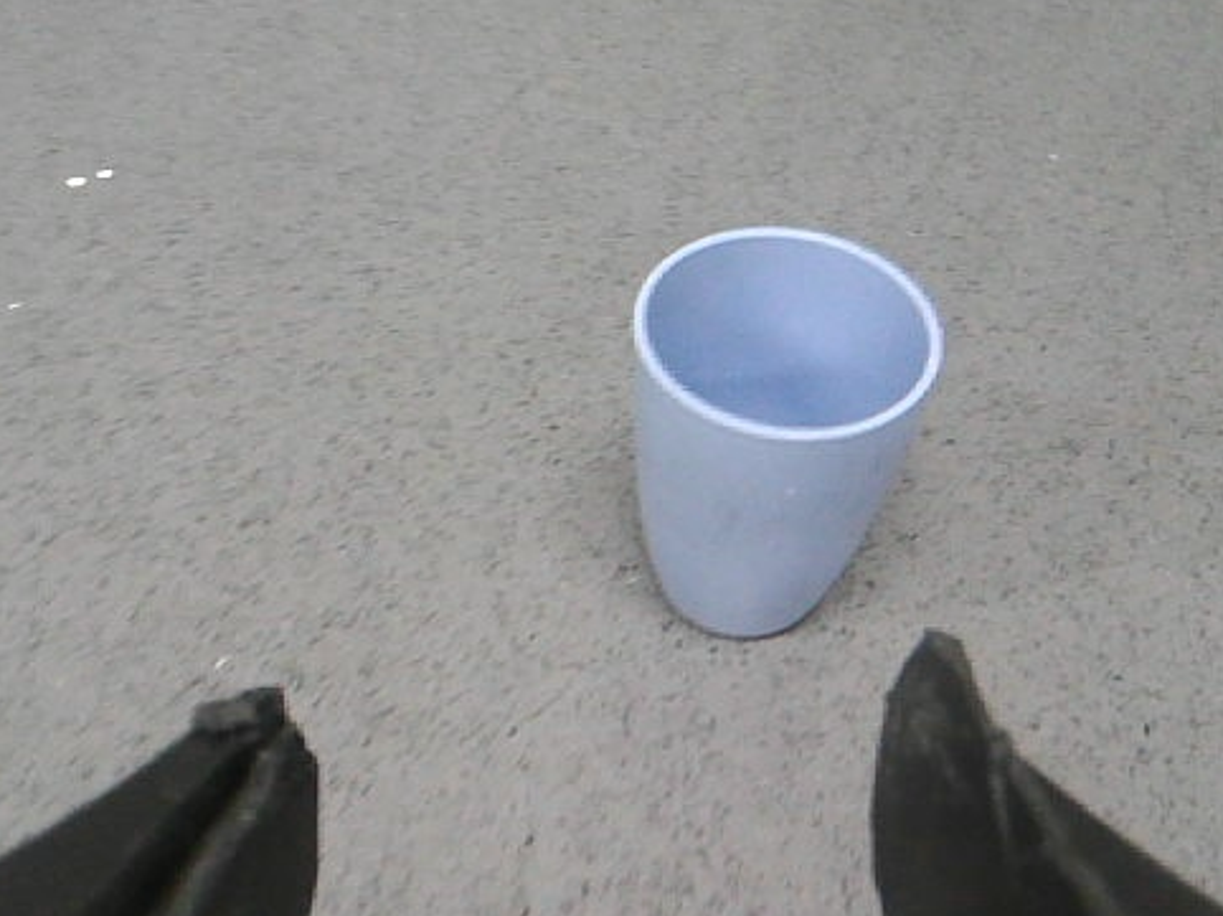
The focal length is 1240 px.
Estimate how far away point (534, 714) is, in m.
0.364
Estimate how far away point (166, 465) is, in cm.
42.1
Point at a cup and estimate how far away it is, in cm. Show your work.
Position in the image: (787, 346)
Opposite edges: (789, 229), (789, 625)
Span in the image = 625 - 229 = 396 px
Real span ≈ 11.6 cm
Depth = focal length × real span / span in the image = 1240 × 11.6 / 396 = 36.3 cm
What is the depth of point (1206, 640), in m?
0.388
